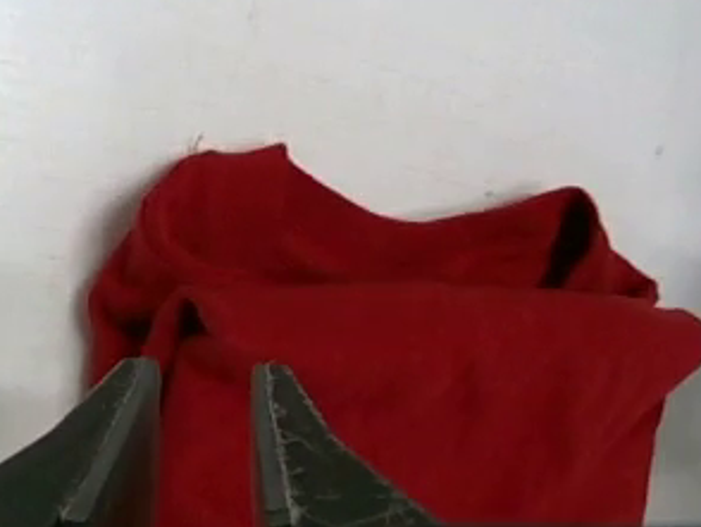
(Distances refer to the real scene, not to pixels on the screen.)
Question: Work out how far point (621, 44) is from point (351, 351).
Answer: The distance is about 0.212 meters.

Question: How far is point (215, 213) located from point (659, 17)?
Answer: approx 0.257 meters

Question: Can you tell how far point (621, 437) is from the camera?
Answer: It's about 0.364 meters away.

